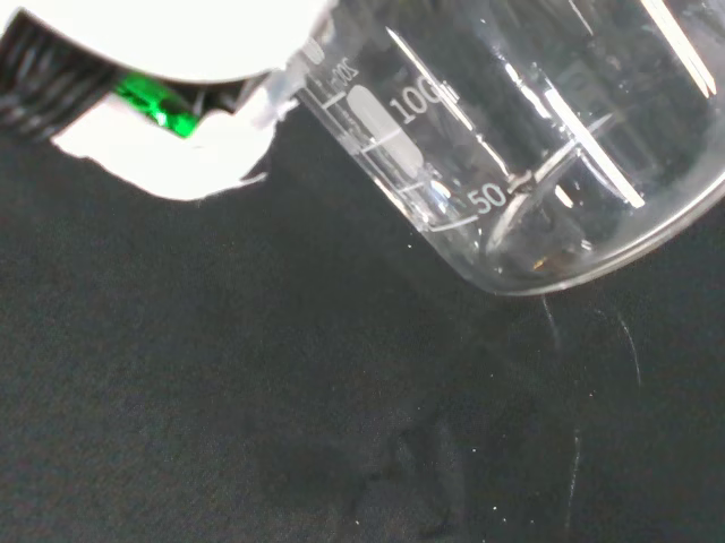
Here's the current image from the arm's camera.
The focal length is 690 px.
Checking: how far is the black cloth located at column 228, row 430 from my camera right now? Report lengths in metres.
roughly 0.247 metres
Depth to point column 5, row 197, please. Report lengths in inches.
roughly 9.0 inches
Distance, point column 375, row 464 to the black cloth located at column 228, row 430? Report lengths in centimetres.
roughly 5.6 centimetres
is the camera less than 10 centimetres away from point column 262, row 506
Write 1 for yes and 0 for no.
0
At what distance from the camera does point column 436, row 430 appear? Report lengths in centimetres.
roughly 26.4 centimetres
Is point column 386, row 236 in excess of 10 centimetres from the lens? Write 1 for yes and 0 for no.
1
